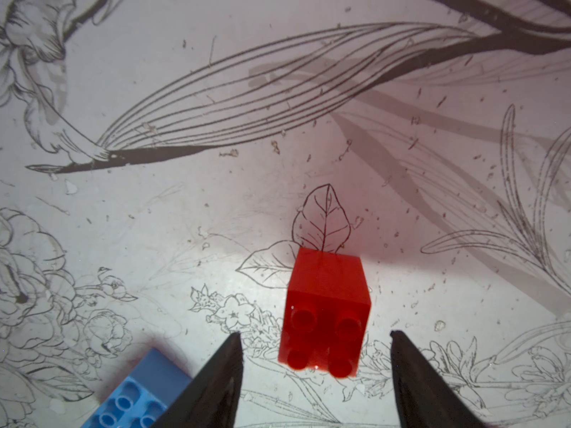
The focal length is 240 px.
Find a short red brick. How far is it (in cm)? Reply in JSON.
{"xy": [326, 311], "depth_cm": 8.9}
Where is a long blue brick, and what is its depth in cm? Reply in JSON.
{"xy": [135, 397], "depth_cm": 12.7}
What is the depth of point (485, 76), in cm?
10.4
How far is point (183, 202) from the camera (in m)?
0.124
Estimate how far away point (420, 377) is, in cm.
7.1
